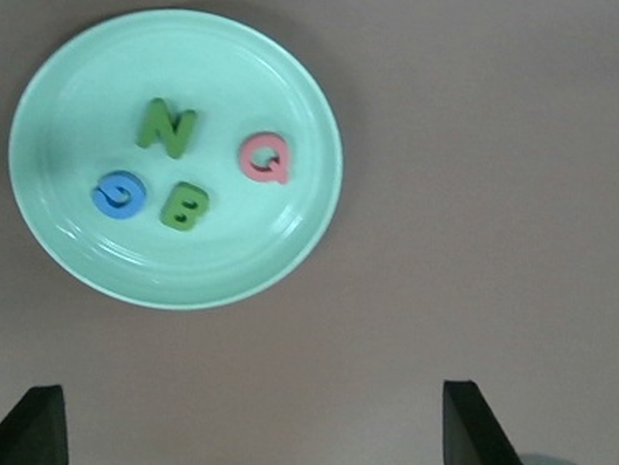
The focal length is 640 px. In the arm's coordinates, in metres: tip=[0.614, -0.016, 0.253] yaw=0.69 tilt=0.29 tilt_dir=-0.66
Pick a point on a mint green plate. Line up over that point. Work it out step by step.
Mint green plate: pixel (206, 63)
Going straight down, the gripper lands at: (246, 100)
Offset right in the picture ≈ -0.023 m
Offset up in the picture ≈ 0.024 m
Picture right, in the arm's axes = (cos(yaw), sin(yaw)) = (cos(0.69), sin(0.69)) = (0.771, 0.637)
Picture up, in the arm's axes = (-sin(yaw), cos(yaw)) = (-0.637, 0.771)
Move = offset right · picture right + offset up · picture up = -0.023 · (0.771, 0.637) + 0.024 · (-0.637, 0.771) = (-0.033, 0.004) m
Goal = tip + move = (0.614, -0.016) + (-0.033, 0.004) = (0.581, -0.012) m
Length of the move = √((-0.033)² + 0.004²) = 0.033 m
Already lined up (within 0.02 m)? 0.033 ≥ 0.02, so no
